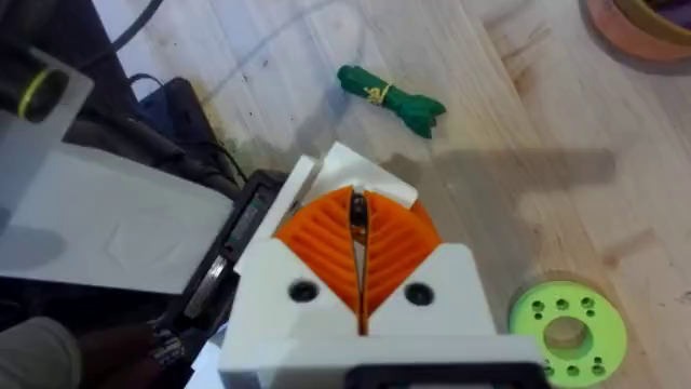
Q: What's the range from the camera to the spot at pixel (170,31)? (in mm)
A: 442 millimetres.
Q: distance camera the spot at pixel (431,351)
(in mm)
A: 93 millimetres.
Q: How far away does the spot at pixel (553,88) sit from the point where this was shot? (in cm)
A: 33.6 centimetres.
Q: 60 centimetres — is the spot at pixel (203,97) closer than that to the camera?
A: Yes.
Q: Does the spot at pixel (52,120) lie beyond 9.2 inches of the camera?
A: No.
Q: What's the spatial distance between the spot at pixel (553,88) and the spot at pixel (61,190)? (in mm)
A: 350 millimetres.
